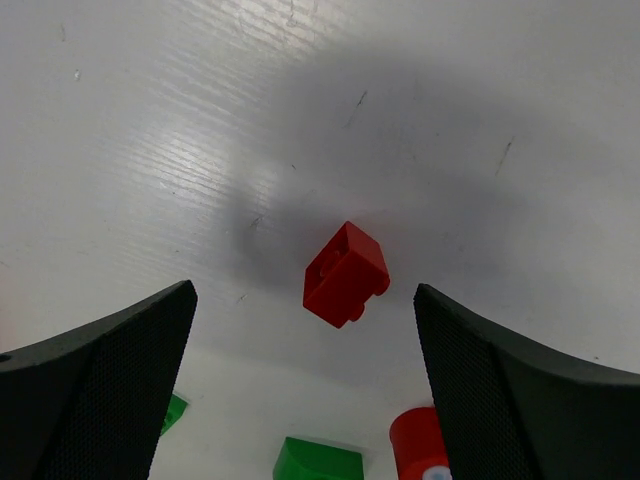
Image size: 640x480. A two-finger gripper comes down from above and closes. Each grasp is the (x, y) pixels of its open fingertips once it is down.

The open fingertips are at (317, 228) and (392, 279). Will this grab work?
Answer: Yes

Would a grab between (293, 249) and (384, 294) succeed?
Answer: Yes

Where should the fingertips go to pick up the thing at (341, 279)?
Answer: [[297, 223], [396, 296]]

